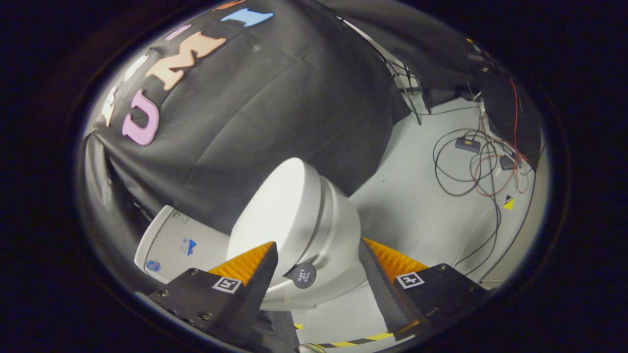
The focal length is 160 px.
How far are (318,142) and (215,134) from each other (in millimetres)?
444

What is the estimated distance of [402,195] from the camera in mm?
550

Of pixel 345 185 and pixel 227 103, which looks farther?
pixel 345 185

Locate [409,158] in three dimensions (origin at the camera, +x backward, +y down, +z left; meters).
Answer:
(-0.632, -0.127, -0.410)

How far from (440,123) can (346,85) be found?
0.524 meters

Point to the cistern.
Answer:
[176, 242]

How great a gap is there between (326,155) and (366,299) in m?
0.650

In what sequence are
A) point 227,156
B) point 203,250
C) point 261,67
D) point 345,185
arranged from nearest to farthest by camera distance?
point 203,250 → point 261,67 → point 227,156 → point 345,185

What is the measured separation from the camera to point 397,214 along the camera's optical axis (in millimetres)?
509

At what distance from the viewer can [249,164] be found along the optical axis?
647 millimetres

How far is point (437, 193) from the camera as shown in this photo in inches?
16.47

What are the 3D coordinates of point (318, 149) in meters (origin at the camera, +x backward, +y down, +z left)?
(-0.681, -0.164, -0.002)

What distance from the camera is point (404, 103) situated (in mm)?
759

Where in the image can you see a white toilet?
[338,230]

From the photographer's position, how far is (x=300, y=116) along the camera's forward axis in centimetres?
58.3

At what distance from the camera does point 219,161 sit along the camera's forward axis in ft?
1.984

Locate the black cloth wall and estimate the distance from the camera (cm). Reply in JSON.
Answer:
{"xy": [274, 98], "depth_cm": 51.8}

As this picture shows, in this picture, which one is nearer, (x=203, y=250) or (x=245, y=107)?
(x=203, y=250)

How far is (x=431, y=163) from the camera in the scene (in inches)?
20.09

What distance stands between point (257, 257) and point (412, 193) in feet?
1.848
